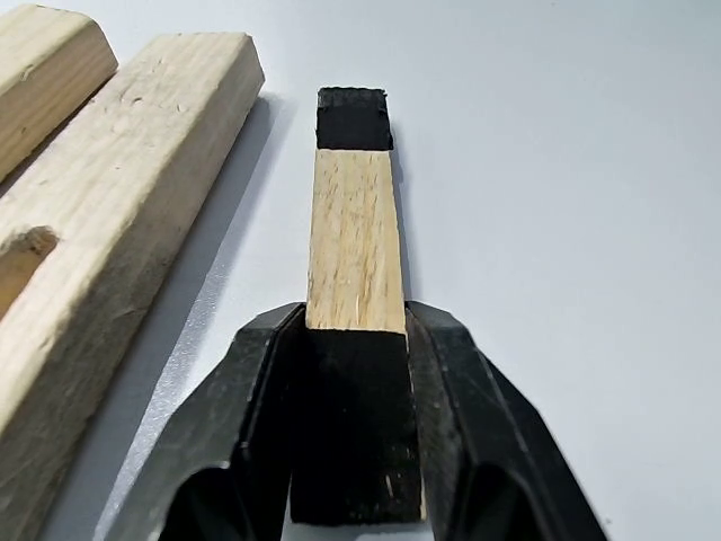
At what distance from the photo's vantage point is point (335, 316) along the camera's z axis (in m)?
0.095

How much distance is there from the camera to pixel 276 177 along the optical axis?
0.146m

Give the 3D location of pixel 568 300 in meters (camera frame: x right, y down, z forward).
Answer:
(0.073, 0.003, 0.119)

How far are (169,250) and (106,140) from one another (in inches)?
1.64

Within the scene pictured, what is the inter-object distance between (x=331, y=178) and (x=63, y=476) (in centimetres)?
11.2

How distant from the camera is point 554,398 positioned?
102mm

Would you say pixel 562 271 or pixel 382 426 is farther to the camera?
pixel 562 271

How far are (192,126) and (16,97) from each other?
0.066 meters

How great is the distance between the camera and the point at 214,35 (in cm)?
14.9

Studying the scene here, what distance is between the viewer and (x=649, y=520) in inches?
3.42

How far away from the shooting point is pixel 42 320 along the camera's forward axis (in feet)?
0.245

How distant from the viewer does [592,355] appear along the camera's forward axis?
11.0cm

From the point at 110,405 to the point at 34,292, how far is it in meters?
0.035

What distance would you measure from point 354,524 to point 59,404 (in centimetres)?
7.1

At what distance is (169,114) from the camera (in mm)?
120

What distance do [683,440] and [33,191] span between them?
20.0 centimetres

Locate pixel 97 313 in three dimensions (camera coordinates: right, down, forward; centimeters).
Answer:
(-6.4, 0.6, 8.5)

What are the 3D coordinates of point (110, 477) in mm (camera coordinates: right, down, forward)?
(-62, 46, 85)

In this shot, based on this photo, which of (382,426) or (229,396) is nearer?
(229,396)

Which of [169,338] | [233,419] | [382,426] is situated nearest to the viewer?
[233,419]

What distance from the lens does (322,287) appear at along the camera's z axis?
99 millimetres

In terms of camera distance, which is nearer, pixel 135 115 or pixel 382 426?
pixel 382 426

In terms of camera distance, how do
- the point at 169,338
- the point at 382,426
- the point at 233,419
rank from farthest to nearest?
the point at 169,338, the point at 382,426, the point at 233,419
